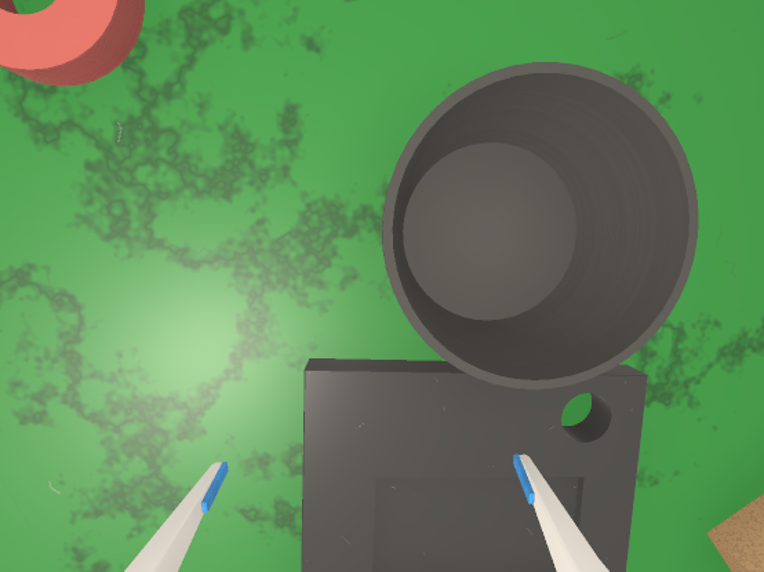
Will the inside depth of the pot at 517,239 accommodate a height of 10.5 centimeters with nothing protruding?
No
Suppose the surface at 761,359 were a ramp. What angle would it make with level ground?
0 deg
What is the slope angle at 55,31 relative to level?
0 deg
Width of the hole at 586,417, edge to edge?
2.3 centimeters
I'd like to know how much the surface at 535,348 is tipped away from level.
83 deg
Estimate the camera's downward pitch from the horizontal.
83 deg
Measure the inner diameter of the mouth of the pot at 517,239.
9.6 centimeters
